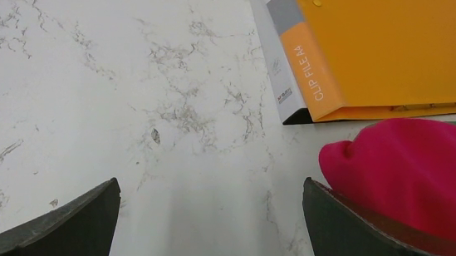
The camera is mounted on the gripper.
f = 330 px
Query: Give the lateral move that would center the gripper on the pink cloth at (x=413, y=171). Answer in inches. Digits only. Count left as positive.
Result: -3.1
